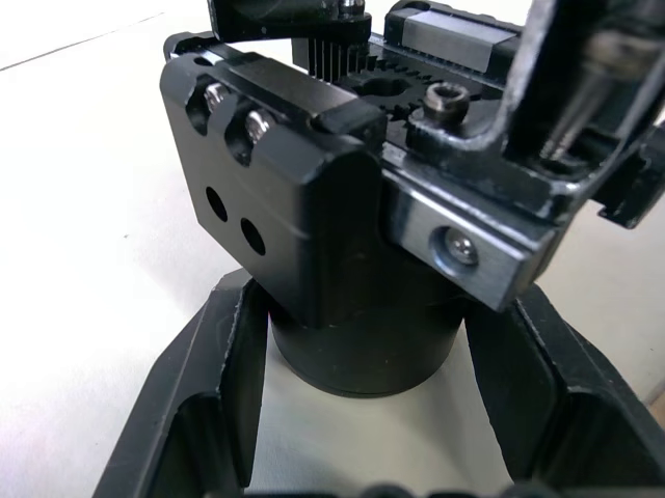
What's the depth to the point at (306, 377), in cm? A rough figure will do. 9cm
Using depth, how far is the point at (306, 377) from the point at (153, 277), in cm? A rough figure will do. 5cm
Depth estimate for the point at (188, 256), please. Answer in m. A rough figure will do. 0.12m
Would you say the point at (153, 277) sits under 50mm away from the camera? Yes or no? No
